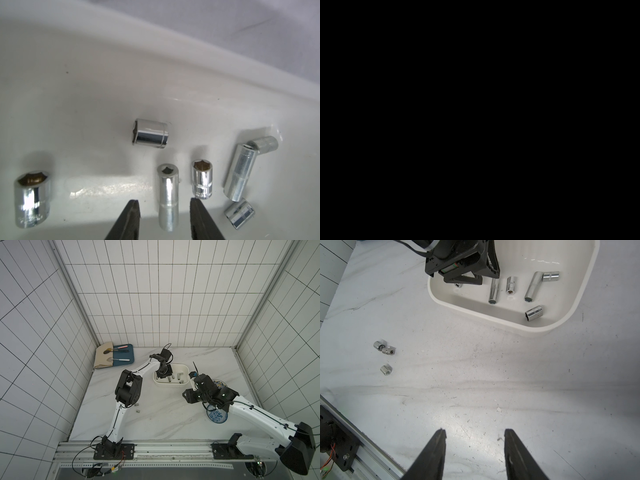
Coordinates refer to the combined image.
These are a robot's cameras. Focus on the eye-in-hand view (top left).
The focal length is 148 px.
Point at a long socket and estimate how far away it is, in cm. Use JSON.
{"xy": [168, 189], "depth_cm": 11.4}
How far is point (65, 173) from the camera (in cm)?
9.2
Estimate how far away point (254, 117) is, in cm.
13.1
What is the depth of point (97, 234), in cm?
11.1
